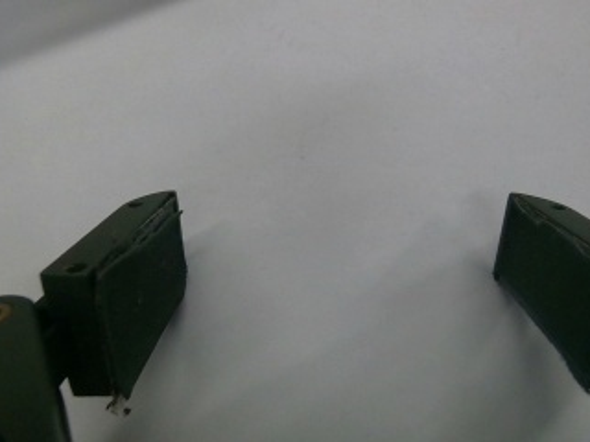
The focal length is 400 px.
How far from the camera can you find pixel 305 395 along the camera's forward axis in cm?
9.4

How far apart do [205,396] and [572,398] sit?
87 mm

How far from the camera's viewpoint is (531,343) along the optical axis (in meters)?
0.097

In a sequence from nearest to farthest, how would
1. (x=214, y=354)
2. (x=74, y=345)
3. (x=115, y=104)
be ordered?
(x=74, y=345)
(x=214, y=354)
(x=115, y=104)

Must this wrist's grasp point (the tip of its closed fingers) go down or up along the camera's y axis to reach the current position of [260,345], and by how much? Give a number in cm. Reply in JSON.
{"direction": "down", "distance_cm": 2.3}

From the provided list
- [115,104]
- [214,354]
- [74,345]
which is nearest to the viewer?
[74,345]

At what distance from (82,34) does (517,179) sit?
15.5 centimetres

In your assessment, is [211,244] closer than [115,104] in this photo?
Yes

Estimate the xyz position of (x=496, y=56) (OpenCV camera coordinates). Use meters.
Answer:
(0.072, -0.059, 0.139)

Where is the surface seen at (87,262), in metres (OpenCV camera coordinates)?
(-0.033, 0.007, 0.066)

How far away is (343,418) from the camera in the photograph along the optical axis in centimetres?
9.2

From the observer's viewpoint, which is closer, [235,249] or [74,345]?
[74,345]

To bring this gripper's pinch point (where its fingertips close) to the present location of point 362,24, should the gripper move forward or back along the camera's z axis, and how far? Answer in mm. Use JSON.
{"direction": "forward", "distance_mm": 33}

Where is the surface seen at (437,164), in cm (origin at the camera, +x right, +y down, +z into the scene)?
(4.4, -1.7, 12.0)

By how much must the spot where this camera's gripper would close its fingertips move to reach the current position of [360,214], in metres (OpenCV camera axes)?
(0.003, -0.009, 0.001)

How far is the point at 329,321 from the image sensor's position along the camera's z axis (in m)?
0.101

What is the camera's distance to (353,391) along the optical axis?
9.4cm

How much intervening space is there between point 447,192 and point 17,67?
5.78 inches

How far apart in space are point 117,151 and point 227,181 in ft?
0.117

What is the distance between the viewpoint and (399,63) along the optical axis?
13.8 centimetres

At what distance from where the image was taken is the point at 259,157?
0.122 m

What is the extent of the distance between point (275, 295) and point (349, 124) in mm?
60

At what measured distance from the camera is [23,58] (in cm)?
14.1

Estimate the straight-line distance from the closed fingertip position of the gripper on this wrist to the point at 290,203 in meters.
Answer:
0.021

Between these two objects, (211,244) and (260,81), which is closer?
(211,244)

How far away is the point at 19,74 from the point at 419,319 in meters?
0.149

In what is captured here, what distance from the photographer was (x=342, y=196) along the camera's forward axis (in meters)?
0.116
